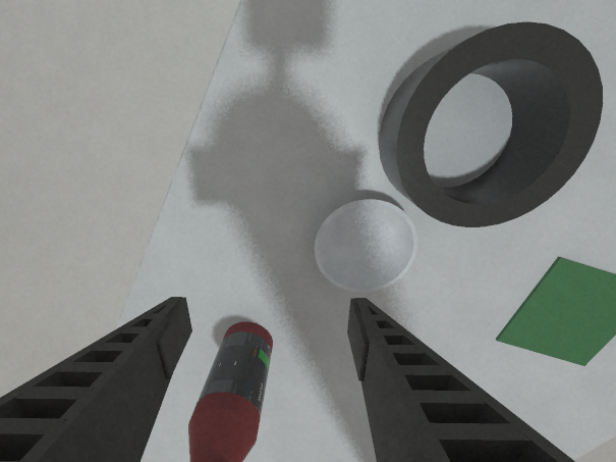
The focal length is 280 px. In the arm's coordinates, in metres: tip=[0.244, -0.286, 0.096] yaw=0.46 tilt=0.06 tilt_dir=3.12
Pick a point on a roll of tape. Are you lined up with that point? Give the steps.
Roll of tape: pixel (540, 132)
Where the gripper would land: (291, 214)
Offset right in the image ≈ 0.156 m
Offset up in the image ≈ 0.065 m
Image right, in the arm's axes = (cos(yaw), sin(yaw)) = (cos(0.46), sin(0.46)) = (0.896, 0.444)
Image up, in the arm's axes = (-sin(yaw), cos(yaw)) = (-0.444, 0.896)
Move = offset right × image right + offset up × image up = 0.156 × (0.896, 0.444) + 0.065 × (-0.444, 0.896) = (0.111, 0.128) m
New position = tip + move = (0.244, -0.286) + (0.111, 0.128) = (0.355, -0.158) m
Distance to move = √(0.111² + 0.128²) = 0.169 m
Lined up (within 0.02 m)? 0.169 ≥ 0.02, so no
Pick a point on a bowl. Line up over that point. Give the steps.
Bowl: pixel (366, 245)
Where the gripper would land: (291, 214)
Offset right in the image ≈ 0.064 m
Offset up in the image ≈ -0.025 m
Image right, in the arm's axes = (cos(yaw), sin(yaw)) = (cos(0.46), sin(0.46)) = (0.896, 0.444)
Image up, in the arm's axes = (-sin(yaw), cos(yaw)) = (-0.444, 0.896)
Move = offset right × image right + offset up × image up = 0.064 × (0.896, 0.444) + (-0.025) × (-0.444, 0.896) = (0.068, 0.006) m
New position = tip + move = (0.244, -0.286) + (0.068, 0.006) = (0.312, -0.280) m
Distance to move = √(0.068² + 0.006²) = 0.068 m
Lined up before the move (within 0.02 m)? 0.068 ≥ 0.02, so no
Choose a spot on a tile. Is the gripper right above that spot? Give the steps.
Tile: pixel (566, 313)
Where the gripper would land: (291, 214)
Offset right in the image ≈ 0.245 m
Offset up in the image ≈ -0.086 m
Image right, in the arm's axes = (cos(yaw), sin(yaw)) = (cos(0.46), sin(0.46)) = (0.896, 0.444)
Image up, in the arm's axes = (-sin(yaw), cos(yaw)) = (-0.444, 0.896)
Move = offset right × image right + offset up × image up = 0.245 × (0.896, 0.444) + (-0.086) × (-0.444, 0.896) = (0.258, 0.032) m
New position = tip + move = (0.244, -0.286) + (0.258, 0.032) = (0.502, -0.254) m
Distance to move = √(0.258² + 0.032²) = 0.260 m
Lined up (within 0.02 m)? 0.260 ≥ 0.02, so no
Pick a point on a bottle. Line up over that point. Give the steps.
Bottle: pixel (229, 408)
Where the gripper would land: (291, 214)
Offset right in the image ≈ -0.036 m
Offset up in the image ≈ -0.114 m
Image right, in the arm's axes = (cos(yaw), sin(yaw)) = (cos(0.46), sin(0.46)) = (0.896, 0.444)
Image up, in the arm's axes = (-sin(yaw), cos(yaw)) = (-0.444, 0.896)
Move = offset right × image right + offset up × image up = -0.036 × (0.896, 0.444) + (-0.114) × (-0.444, 0.896) = (0.018, -0.118) m
New position = tip + move = (0.244, -0.286) + (0.018, -0.118) = (0.262, -0.404) m
Distance to move = √(0.018² + (-0.118)²) = 0.119 m
Lined up before the move (within 0.02 m)? 0.119 ≥ 0.02, so no
